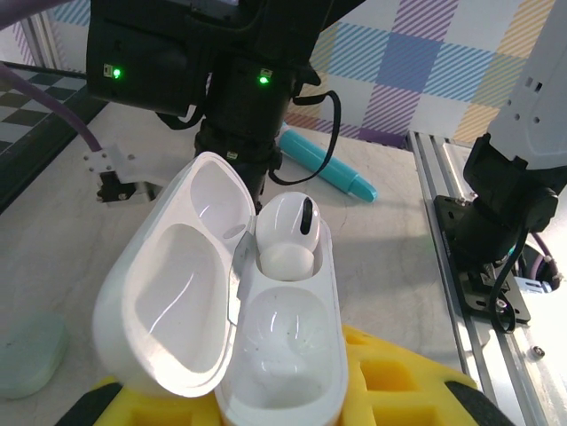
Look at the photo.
<question>What distance separates the spot at pixel [287, 220] from the white pebble-shaped plastic charging case at [284, 355]?
Options: 0.029m | 0.052m | 0.095m</question>
<answer>0.029m</answer>
<question>What's the camera depth reading for the spot at pixel [485, 38]?
Options: 1.241m | 0.839m | 0.568m | 0.384m</question>
<answer>0.568m</answer>
<question>How far back from the spot at pixel [269, 358] is the spot at pixel [395, 27] along the optical axis?
Options: 0.917m | 0.516m | 0.290m</question>
<answer>0.516m</answer>
<question>Say the depth of the white pebble-shaped plastic charging case at [284, 355].
Options: 0.061m | 0.156m | 0.098m | 0.248m</question>
<answer>0.061m</answer>
<question>depth of the spot at pixel [464, 220]
Options: 0.412m | 0.258m</question>
<answer>0.412m</answer>
<question>What distance separates the spot at pixel [43, 189] from the camera?
Options: 0.216m | 0.410m</question>
<answer>0.410m</answer>
<question>What depth does the camera see the spot at pixel [557, 217] at?
Options: 0.527m | 0.917m | 2.770m | 1.594m</question>
<answer>0.527m</answer>
